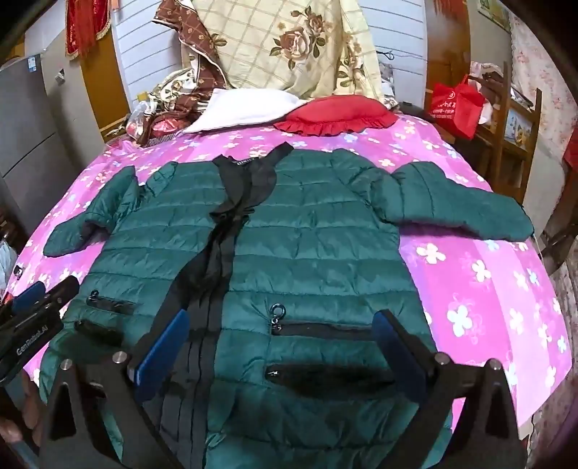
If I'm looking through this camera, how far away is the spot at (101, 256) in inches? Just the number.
10.6
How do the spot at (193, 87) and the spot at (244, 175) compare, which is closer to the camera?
spot at (244, 175)
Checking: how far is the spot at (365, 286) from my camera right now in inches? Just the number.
8.0
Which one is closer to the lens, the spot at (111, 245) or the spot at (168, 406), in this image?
spot at (168, 406)
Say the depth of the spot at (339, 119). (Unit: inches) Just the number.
21.6
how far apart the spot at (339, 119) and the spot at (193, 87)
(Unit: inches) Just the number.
28.5
